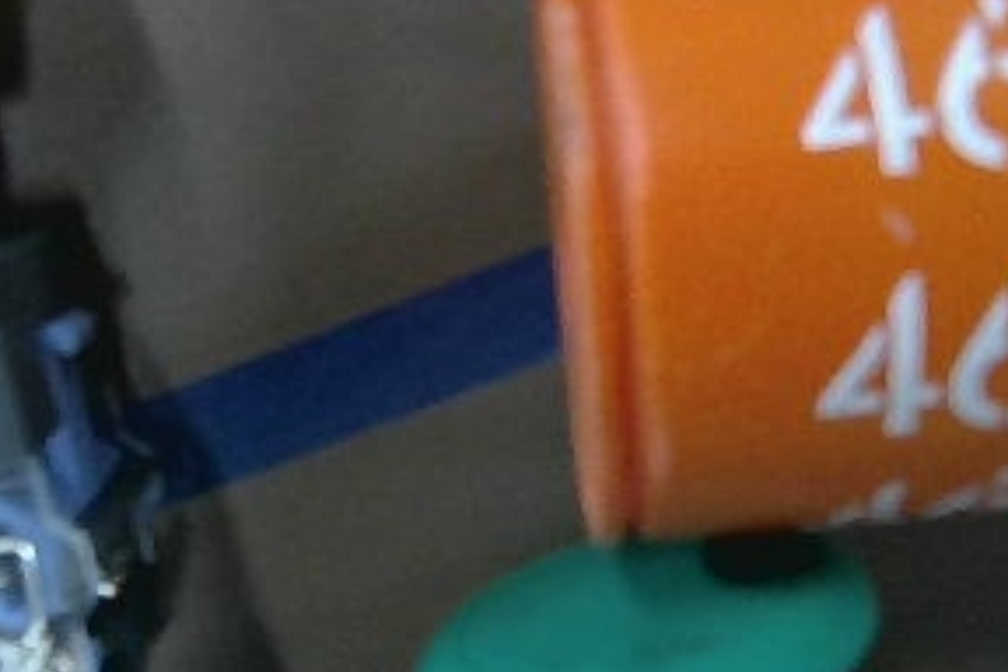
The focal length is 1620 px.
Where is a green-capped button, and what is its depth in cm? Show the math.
Position in the image: (603, 663)
Endpoints: (421, 665), (855, 665)
Apparent size = 855 - 421 = 434 px
Physical size ≈ 3.6 cm
Depth = focal length * physical size / apparent size = 1620 * 3.6 / 434 = 13.4 cm
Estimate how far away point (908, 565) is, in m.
0.155
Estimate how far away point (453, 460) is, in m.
0.150
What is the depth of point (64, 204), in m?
0.144
